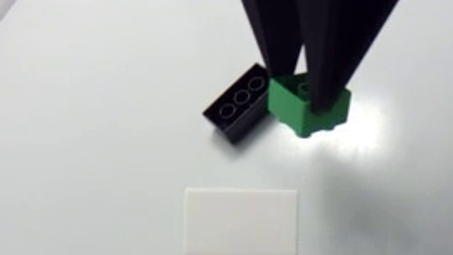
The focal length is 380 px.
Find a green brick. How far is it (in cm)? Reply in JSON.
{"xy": [290, 99], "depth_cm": 18.2}
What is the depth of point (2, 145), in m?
0.433
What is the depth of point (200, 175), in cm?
30.3
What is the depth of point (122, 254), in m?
0.297
